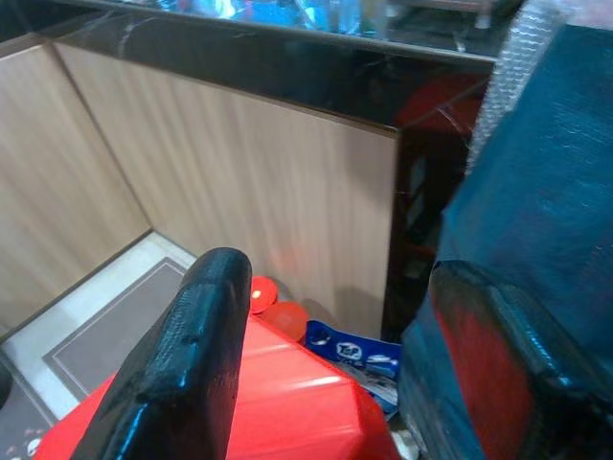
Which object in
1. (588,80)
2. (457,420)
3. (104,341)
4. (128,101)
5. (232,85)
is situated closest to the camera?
(588,80)

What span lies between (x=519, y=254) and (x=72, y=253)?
1226 mm

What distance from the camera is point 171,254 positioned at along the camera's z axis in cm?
122.7

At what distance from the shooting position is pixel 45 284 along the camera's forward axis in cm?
112.0

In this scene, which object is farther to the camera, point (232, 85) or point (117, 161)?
point (117, 161)

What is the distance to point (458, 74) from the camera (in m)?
0.346

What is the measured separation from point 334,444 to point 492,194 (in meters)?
0.245

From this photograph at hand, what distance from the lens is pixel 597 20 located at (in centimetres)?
19.9

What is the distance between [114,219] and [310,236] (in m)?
0.779

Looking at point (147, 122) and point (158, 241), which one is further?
point (158, 241)

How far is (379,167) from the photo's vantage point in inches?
19.73

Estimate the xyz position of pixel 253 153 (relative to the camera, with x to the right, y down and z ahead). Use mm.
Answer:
(-105, -131, 664)

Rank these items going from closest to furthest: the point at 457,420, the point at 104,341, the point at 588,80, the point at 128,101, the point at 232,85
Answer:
the point at 588,80
the point at 457,420
the point at 232,85
the point at 128,101
the point at 104,341

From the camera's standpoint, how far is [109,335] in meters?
1.060

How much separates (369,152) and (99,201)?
37.42 inches

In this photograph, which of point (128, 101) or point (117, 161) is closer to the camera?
point (128, 101)

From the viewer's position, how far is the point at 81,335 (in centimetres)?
107.2

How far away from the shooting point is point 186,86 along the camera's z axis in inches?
26.18

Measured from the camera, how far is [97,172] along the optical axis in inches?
42.68

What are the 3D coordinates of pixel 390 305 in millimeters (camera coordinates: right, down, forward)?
(136, 136, 682)

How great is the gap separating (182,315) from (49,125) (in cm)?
112.8

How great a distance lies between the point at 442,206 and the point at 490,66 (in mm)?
177

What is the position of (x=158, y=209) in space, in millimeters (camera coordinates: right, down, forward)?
(-465, -59, 1138)
